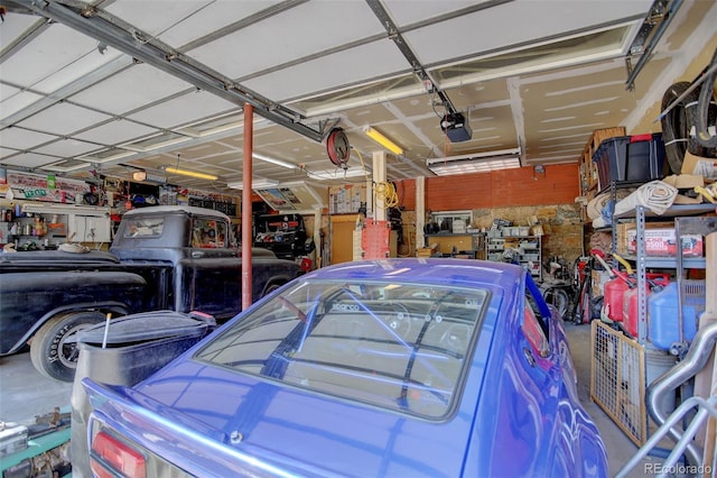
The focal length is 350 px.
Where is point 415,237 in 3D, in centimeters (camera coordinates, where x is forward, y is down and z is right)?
(973, -5, 159)

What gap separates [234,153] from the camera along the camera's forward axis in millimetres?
7148

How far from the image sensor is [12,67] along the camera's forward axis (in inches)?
137

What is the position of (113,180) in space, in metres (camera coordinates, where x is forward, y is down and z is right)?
(9.23, -1.56, -6.51)

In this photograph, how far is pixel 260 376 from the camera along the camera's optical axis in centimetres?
118

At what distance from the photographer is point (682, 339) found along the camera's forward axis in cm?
211

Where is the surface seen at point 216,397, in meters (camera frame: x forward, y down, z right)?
(1.06, 0.48, -0.43)

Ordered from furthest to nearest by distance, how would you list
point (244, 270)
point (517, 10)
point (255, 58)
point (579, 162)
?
1. point (579, 162)
2. point (244, 270)
3. point (255, 58)
4. point (517, 10)

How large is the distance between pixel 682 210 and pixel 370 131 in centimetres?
411

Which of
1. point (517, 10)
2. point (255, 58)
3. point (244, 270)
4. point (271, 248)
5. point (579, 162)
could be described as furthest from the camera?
point (271, 248)

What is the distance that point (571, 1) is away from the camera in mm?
2490

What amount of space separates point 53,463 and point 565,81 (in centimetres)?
554

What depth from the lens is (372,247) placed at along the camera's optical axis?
6.52m

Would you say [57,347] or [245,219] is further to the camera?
[245,219]

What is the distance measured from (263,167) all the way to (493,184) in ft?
18.9

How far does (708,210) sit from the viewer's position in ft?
7.70

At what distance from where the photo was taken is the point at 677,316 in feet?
7.01

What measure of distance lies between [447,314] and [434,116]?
433cm

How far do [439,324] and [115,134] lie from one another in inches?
243

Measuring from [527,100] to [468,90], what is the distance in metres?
0.92

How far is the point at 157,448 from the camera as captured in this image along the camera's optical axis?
2.84 feet

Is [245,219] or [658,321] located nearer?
[658,321]

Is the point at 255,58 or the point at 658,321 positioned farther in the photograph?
the point at 255,58
